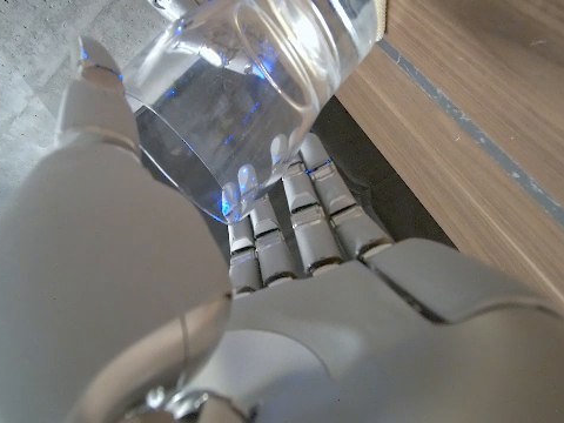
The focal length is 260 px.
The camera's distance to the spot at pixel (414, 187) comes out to 504 mm.
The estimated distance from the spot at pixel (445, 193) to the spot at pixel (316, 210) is 345 mm.
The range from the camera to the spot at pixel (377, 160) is 546 mm.
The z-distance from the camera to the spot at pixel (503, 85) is 219 mm.
